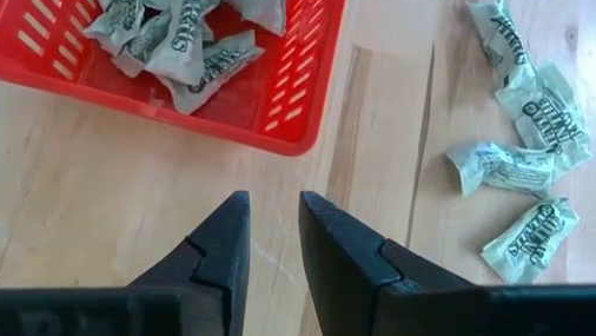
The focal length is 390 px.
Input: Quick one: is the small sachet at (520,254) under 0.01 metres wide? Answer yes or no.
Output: no
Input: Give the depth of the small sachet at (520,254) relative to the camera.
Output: 0.186 metres
